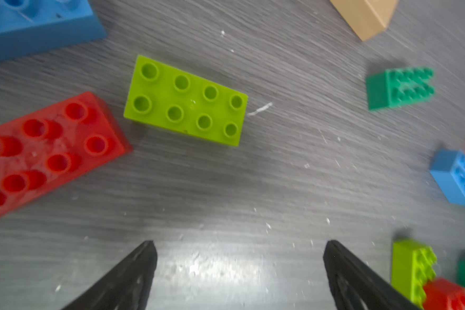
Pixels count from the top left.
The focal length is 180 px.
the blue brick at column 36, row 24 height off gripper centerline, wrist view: Up by 0.10 m.
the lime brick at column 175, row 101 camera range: 0.10 m.
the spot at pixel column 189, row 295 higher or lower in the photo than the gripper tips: Lower.
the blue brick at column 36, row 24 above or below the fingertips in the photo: Above.
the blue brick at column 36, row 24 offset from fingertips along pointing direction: 0.03 m.
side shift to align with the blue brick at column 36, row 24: Left by 0.09 m.
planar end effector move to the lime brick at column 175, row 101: Left by 0.03 m; up by 0.07 m.
